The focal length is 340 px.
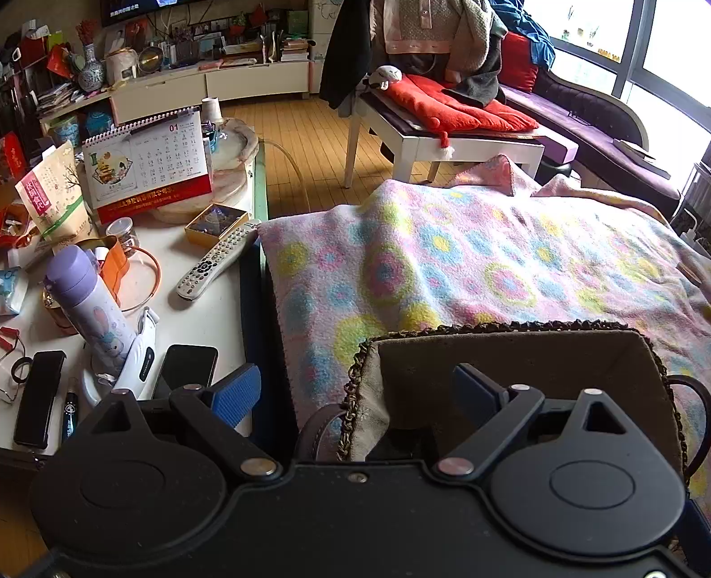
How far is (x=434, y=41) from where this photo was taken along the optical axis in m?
0.760

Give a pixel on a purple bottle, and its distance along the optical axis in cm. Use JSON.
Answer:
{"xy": [91, 307], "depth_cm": 26.4}

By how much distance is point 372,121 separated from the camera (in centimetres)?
78.4

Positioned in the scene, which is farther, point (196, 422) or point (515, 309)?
point (515, 309)

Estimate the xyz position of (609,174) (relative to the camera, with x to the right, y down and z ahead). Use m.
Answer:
(0.902, -0.410, 0.891)

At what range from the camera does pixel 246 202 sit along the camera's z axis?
610mm

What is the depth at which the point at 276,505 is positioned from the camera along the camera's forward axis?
5.0cm

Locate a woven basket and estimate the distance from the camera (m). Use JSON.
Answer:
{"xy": [490, 328], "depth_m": 0.206}

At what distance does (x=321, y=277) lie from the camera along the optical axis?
0.380 meters

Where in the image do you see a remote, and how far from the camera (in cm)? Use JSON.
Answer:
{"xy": [212, 262], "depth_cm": 46.1}

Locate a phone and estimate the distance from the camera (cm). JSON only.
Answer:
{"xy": [185, 368], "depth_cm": 36.2}

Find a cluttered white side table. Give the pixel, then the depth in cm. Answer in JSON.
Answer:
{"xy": [212, 312], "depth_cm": 43.1}

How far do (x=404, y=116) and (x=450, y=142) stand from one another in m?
0.122

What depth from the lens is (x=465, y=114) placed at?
64.5 cm

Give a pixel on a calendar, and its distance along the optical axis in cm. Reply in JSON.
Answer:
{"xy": [149, 164], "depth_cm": 48.9}

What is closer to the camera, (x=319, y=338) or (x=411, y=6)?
(x=319, y=338)

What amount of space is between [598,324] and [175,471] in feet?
0.833

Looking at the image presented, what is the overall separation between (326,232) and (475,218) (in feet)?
0.716

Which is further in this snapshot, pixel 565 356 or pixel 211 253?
pixel 211 253

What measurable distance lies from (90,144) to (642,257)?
1032 millimetres

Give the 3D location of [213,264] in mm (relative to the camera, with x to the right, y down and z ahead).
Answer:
(-206, -36, 457)

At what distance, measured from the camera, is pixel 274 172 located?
1266 millimetres

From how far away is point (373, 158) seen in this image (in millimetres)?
1373
